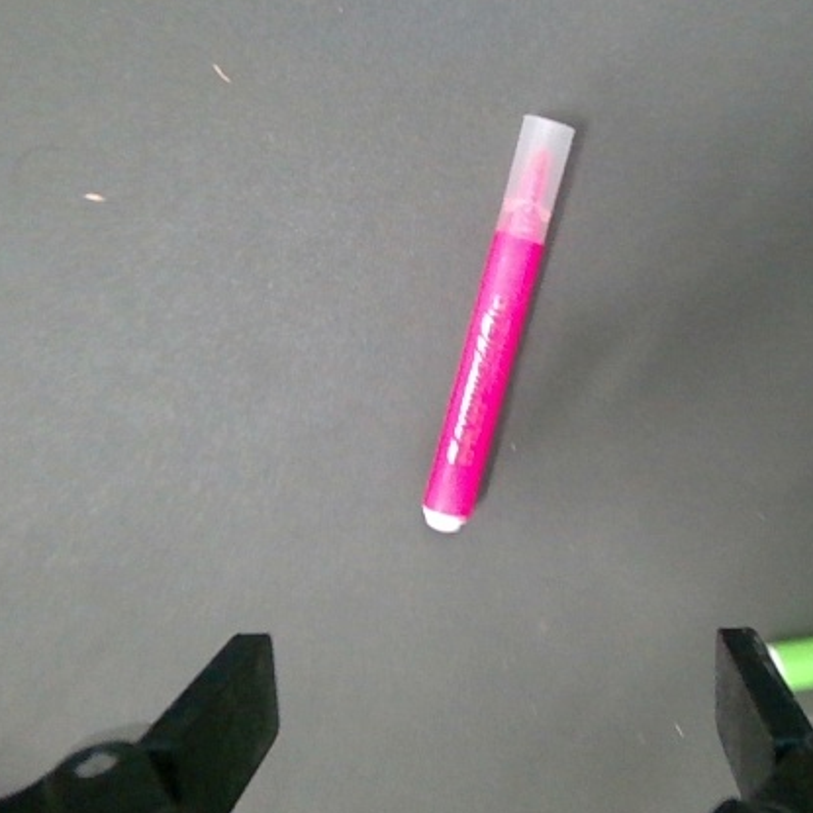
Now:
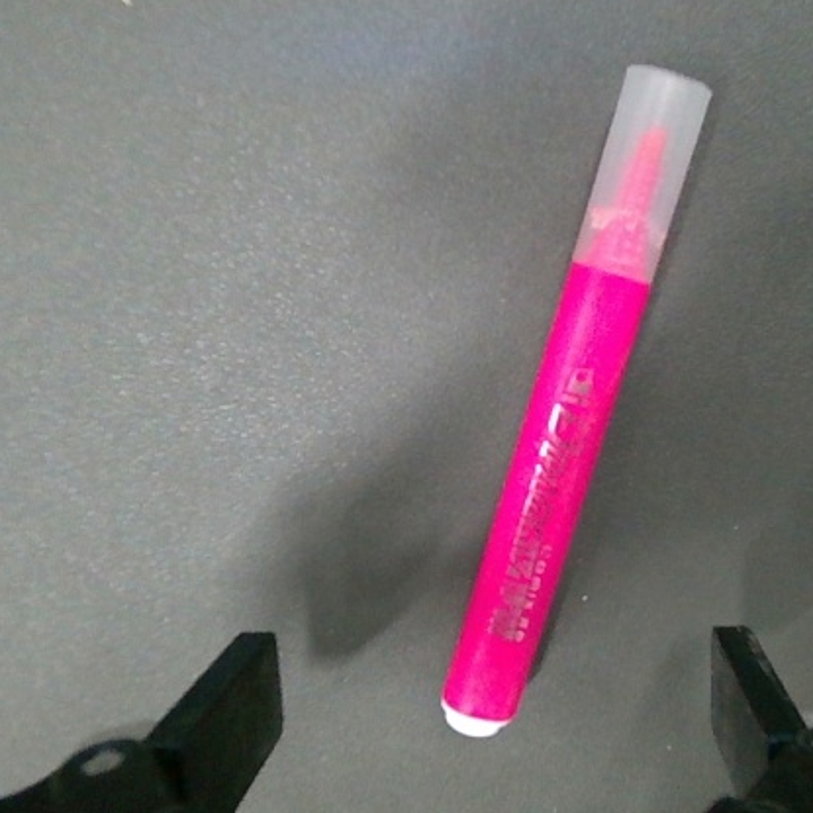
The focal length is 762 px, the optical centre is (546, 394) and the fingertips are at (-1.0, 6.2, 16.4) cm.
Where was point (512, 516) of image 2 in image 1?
[463, 385]
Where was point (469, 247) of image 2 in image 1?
[434, 224]
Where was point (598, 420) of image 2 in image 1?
[514, 327]
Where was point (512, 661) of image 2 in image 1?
[468, 478]
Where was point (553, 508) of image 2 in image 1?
[487, 381]
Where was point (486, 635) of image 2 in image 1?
[450, 461]
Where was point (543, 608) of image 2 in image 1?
[485, 445]
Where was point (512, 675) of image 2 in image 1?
[466, 485]
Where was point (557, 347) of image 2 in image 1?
[487, 282]
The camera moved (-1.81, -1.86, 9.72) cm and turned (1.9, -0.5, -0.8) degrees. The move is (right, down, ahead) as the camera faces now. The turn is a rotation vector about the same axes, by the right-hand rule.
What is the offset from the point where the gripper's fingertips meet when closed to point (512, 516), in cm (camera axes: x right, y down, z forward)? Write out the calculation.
Same point in image 1: (463, 385)
Lens distortion: small
Without the rotation = (463, 385) rotated by (-1.9, 0.5, 0.8) degrees = (470, 409)
Parallax in y = 409 - 516 = -107 px
Pixels from centre = 409 - 394 = 15 px
Depth = (focal length * move down - pixels from centre * move ahead) / parallax = (762 * (-1.86) - 15 * 9.72) / (-107) = (-1417.32 - 145.8) / (-107) = -1563.12 / (-107) = 14.6 cm
Right of the camera = (x - centre x) * depth / focal length = (512 - 546) * 14.6 / 762 = -0.7 cm
Down from the camera = (y - centre y) * depth / focal length = (516 - 394) * 14.6 / 762 = 2.3 cm
Offset = (right, down, depth) - fingertips = (-0.7, 2.3, 14.6) - (-1.0, 6.2, 16.4) = (0.3, -3.9, -1.8) cm
Would the fingertips close on that exact spot? no
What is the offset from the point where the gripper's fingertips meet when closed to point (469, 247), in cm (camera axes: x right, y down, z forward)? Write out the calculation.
Same point in image 1: (434, 224)
Lens distortion: small
Without the rotation = (434, 224) rotated by (-1.9, 0.5, 0.8) degrees = (444, 249)
Parallax in x = 444 - 469 = -25 px
Pixels from centre = 444 - 546 = -102 px
Depth = (focal length * move right - pixels from centre * move ahead) / parallax = (762 * (-1.81) - (-102) * 9.72) / (-25) = (-1379.22 - (-991.44)) / (-25) = -387.78 / (-25) = 15.5 cm
Right of the camera = (x - centre x) * depth / focal length = (469 - 546) * 15.5 / 762 = -1.6 cm
Down from the camera = (y - centre y) * depth / focal length = (247 - 394) * 15.5 / 762 = -3.0 cm
Offset = (right, down, depth) - fingertips = (-1.6, -3.0, 15.5) - (-1.0, 6.2, 16.4) = (-0.6, -9.2, -0.9) cm
Would the fingertips close on that exact spot? no
